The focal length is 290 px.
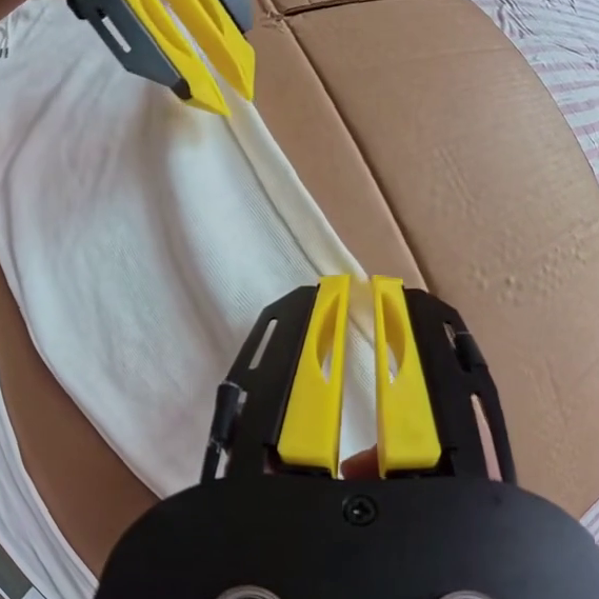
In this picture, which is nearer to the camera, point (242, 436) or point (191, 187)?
point (242, 436)

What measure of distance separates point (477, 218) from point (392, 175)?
0.284 ft

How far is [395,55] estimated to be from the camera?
0.225 m

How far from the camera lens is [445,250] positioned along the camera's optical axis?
22.1cm

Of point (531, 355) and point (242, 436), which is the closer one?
point (242, 436)

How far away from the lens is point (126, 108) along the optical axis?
0.212 m

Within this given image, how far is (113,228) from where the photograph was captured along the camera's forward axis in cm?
21.0

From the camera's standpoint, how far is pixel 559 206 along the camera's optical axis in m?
0.218

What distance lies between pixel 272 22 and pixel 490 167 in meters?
0.275

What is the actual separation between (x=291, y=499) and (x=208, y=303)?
163 mm

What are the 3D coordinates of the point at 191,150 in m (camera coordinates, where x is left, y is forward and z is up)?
(0.089, 0.209, 0.113)

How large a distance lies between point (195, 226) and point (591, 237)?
1.302 ft

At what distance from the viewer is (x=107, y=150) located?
21.6 cm

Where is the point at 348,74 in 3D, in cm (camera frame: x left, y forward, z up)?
(-3.7, 22.6, 21.1)

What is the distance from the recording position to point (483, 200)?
22.1 centimetres

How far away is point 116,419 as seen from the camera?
0.196 m

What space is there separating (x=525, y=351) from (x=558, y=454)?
0.143 metres

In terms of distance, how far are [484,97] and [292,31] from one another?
216mm

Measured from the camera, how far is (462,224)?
221 millimetres

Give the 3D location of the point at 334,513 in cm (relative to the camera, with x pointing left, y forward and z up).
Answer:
(-0.5, 4.6, -3.9)

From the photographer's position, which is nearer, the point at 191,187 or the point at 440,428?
the point at 440,428
